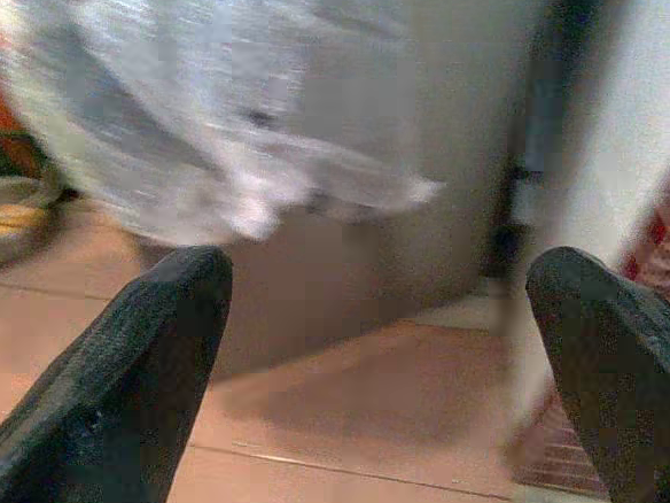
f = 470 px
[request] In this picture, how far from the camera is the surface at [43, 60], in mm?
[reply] 352 millimeters
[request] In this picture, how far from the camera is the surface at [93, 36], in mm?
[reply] 327 millimeters
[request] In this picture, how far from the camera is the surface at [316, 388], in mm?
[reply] 858 millimeters
